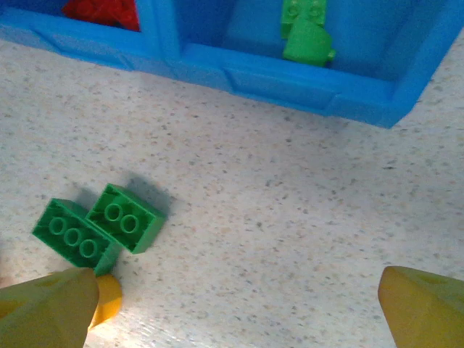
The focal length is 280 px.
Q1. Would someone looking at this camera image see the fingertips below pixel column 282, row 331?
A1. no

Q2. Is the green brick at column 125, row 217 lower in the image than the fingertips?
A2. no

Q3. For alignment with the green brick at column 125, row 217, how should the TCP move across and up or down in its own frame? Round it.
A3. 8 cm left and 4 cm down

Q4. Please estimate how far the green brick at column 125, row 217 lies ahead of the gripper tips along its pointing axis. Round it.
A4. 10 cm

